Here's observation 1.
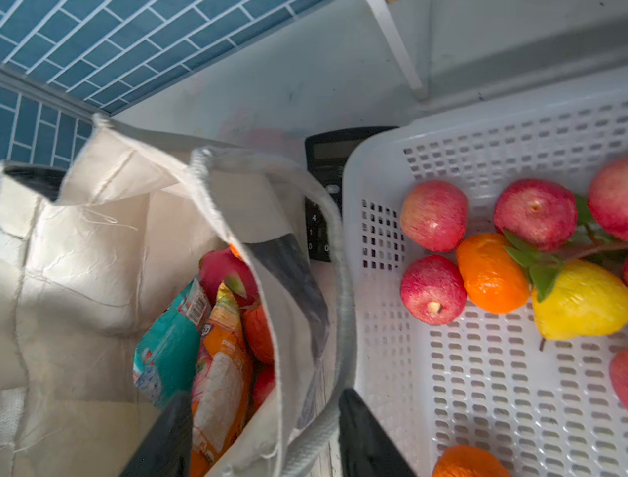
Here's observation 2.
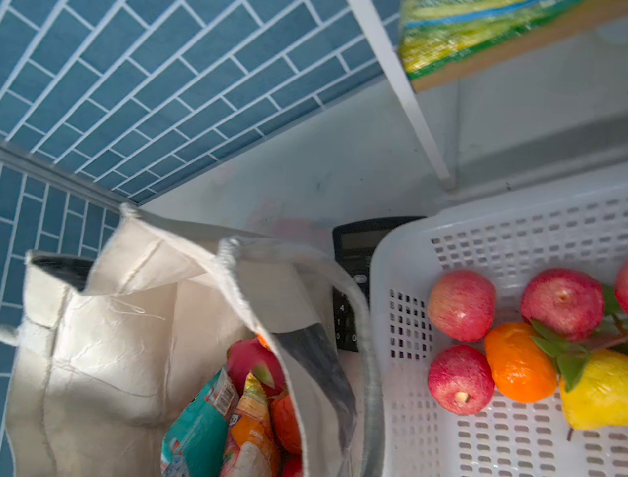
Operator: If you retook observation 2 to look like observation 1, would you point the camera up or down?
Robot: Down
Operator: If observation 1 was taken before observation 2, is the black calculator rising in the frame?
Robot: No
